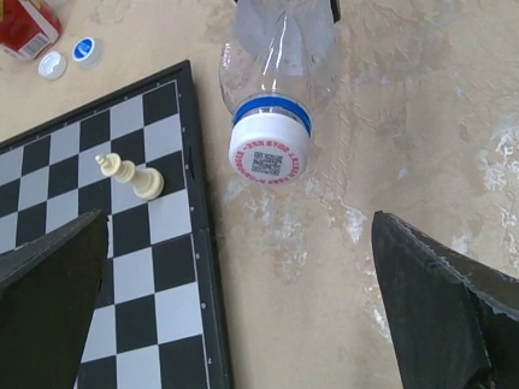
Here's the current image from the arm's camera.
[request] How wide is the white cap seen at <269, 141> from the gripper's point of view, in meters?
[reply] 0.029 m
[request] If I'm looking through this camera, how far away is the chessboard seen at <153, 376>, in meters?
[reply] 0.316 m
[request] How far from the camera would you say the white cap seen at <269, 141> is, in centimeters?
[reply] 16.6 cm
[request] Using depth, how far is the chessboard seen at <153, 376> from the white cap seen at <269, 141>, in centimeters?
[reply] 23.1 cm
